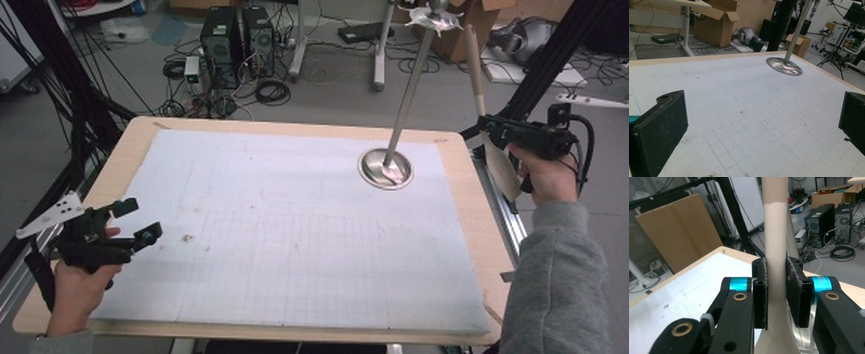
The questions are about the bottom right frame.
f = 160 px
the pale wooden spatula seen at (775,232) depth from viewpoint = 9 centimetres.
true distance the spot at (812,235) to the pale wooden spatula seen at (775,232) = 176 centimetres.
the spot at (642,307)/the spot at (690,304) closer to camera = The spot at (690,304).
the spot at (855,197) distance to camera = 206 centimetres.
